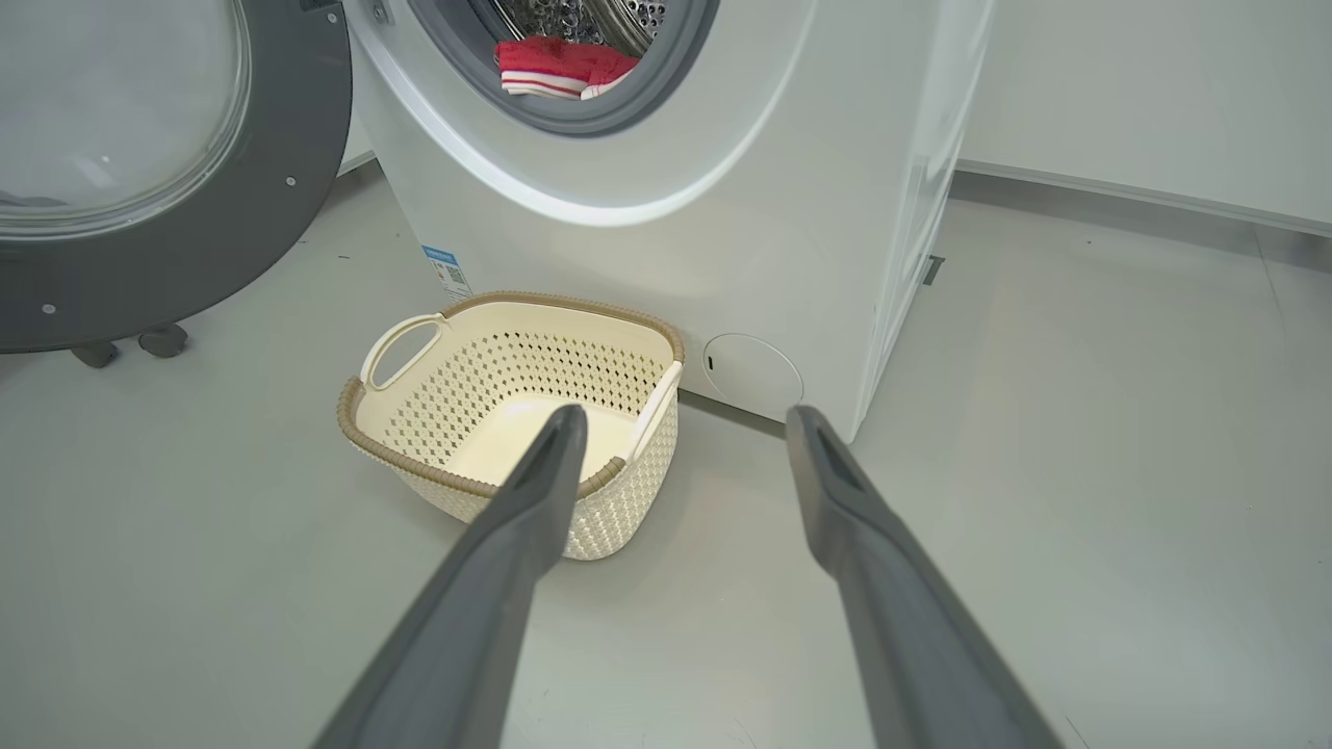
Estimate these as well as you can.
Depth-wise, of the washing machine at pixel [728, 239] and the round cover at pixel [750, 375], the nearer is the washing machine.
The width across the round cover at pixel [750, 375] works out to 4.3 in.
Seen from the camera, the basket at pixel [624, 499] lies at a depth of 16.7 in.
